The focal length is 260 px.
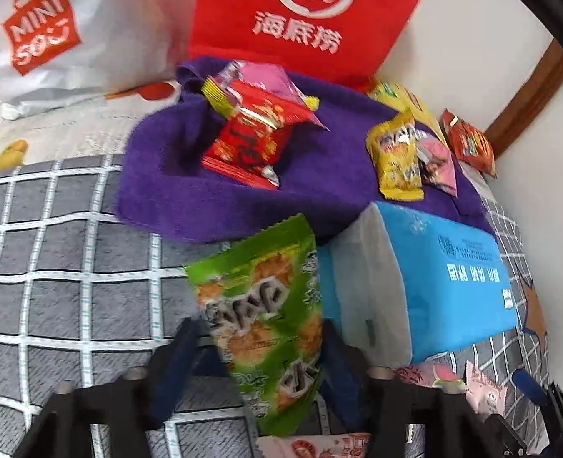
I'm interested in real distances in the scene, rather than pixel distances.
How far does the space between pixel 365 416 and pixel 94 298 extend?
13.8 cm

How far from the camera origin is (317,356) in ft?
0.31

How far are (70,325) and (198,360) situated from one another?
2.91 inches

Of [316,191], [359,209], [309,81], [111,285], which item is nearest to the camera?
[111,285]

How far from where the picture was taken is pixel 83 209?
127mm

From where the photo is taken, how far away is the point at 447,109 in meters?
0.43

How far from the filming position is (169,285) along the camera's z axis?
126 millimetres

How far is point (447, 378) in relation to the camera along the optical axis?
0.11m

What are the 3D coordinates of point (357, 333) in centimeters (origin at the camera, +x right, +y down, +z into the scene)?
(4.4, 5.7, 13.0)

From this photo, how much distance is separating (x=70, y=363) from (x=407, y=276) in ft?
0.57

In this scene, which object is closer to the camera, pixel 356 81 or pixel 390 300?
pixel 390 300

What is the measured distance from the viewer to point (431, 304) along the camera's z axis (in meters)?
0.10

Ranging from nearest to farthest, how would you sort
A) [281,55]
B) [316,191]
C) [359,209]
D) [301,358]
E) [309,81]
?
[301,358] < [359,209] < [316,191] < [281,55] < [309,81]

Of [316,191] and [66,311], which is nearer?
[66,311]

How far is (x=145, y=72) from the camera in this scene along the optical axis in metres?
0.22

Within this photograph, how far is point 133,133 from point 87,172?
0.161 feet

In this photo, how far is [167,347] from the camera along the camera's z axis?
81 mm

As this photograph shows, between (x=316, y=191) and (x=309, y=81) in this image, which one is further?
(x=309, y=81)

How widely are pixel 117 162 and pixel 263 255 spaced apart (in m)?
0.13

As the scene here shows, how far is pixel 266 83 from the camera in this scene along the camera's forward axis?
0.545ft

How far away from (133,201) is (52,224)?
0.06 meters

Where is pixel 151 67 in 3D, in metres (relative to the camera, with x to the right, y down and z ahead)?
(-0.138, -0.188, 0.220)

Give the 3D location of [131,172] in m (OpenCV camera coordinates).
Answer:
(-0.082, -0.034, 0.123)
